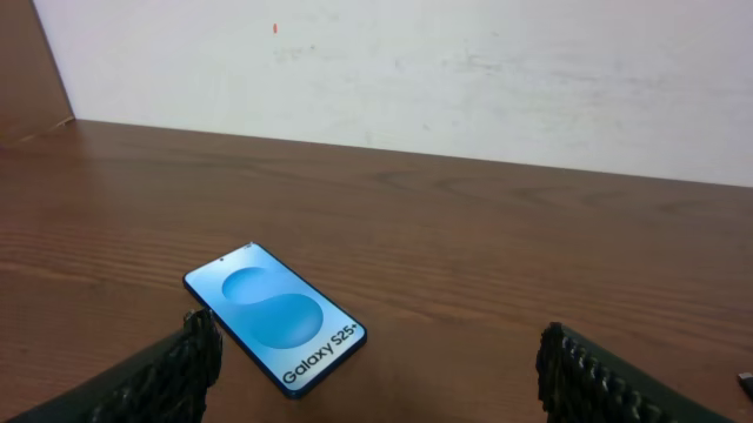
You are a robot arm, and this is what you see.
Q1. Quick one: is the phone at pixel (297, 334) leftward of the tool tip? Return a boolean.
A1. true

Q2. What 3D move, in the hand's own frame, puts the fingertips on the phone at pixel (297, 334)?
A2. 6.1 cm left, 13.6 cm down, 14.5 cm forward

